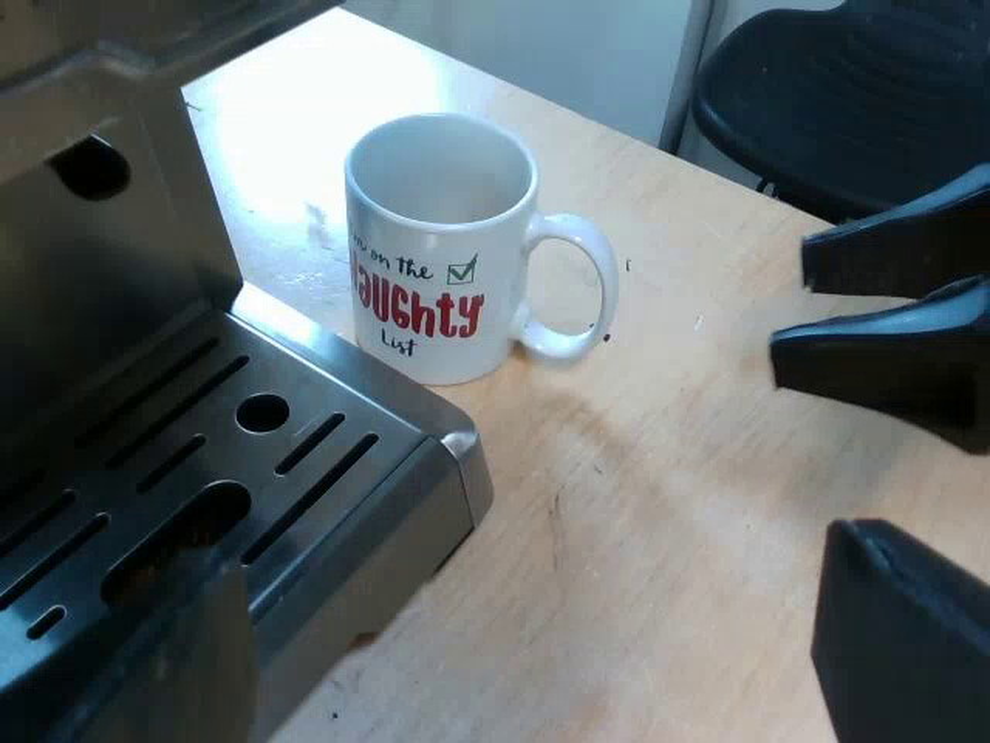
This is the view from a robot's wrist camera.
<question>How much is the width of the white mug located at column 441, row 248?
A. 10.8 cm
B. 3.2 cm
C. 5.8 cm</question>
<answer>A</answer>
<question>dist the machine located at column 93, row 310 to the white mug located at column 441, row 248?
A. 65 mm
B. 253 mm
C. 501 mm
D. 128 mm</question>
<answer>D</answer>
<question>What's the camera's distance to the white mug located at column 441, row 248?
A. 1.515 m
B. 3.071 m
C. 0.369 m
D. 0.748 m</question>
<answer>C</answer>
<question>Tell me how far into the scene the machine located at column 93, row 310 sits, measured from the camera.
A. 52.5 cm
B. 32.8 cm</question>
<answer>B</answer>
